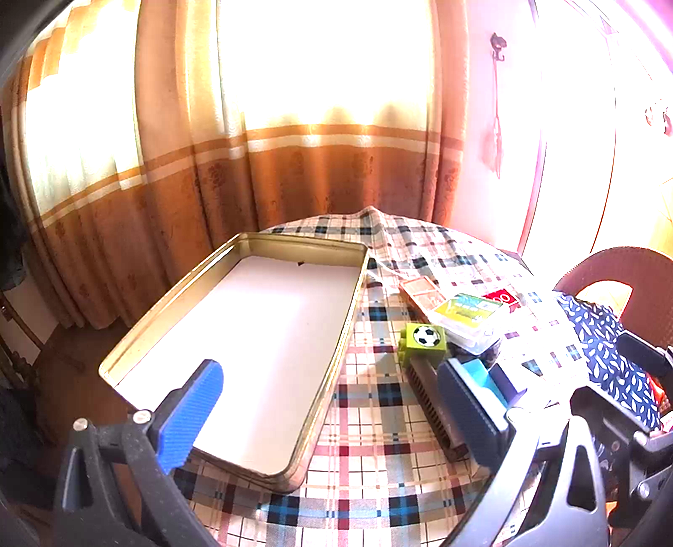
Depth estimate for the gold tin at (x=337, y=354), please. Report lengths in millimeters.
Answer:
188 millimeters
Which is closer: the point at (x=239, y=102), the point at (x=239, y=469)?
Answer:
the point at (x=239, y=469)
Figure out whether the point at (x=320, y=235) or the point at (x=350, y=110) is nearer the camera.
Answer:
the point at (x=320, y=235)
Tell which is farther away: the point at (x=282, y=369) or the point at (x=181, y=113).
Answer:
the point at (x=181, y=113)
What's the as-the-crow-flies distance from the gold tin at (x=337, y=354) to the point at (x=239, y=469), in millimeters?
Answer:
108 millimeters
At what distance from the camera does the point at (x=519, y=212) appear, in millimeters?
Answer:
849 millimeters
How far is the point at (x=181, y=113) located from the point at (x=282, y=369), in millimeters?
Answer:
728 millimeters
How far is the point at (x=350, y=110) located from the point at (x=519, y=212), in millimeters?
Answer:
820 millimeters
